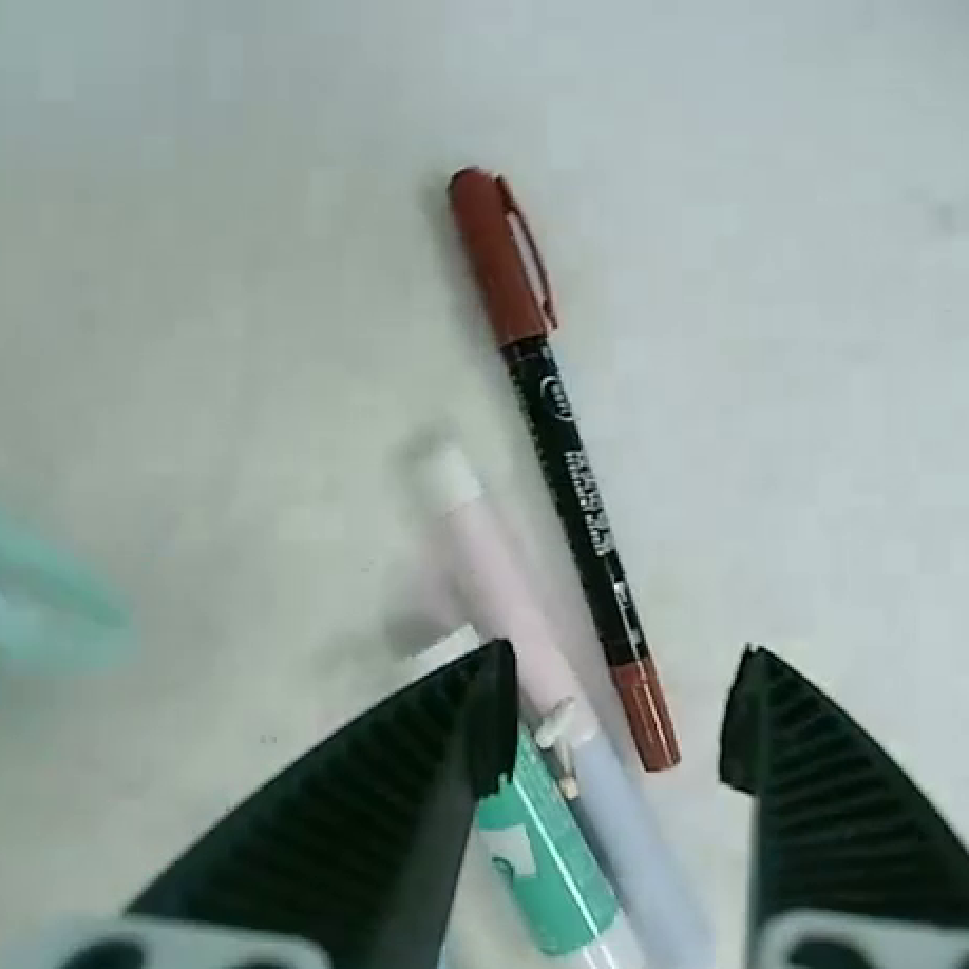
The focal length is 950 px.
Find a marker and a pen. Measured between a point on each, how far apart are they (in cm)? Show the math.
Marker: at (473, 549), depth ~ 21.8 cm
Pen: at (478, 195), depth ~ 21.5 cm
Offset in the image plane ~ 8.0 cm
Depth offset = 21.8 - 21.5 = 0.3 cm
Straight-line distance = sqrt(offset in the image plane**2 + depth offset**2) = sqrt(8.0**2 + 0.3**2) = 8.0 cm
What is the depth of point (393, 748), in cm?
10.5
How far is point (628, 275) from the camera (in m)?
0.232
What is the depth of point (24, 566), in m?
0.202
